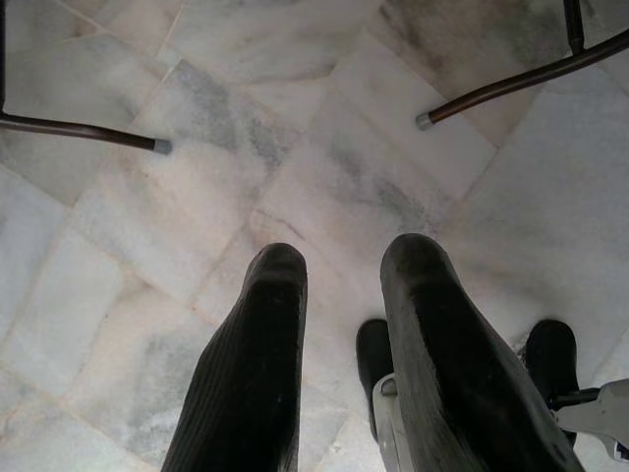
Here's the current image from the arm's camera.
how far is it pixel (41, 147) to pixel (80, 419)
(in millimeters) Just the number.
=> 461
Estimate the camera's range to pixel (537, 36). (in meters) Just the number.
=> 0.648
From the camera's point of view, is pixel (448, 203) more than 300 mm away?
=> Yes
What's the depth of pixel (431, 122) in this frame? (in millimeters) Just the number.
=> 617
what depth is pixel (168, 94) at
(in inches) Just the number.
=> 26.9
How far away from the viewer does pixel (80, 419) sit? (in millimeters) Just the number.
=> 633
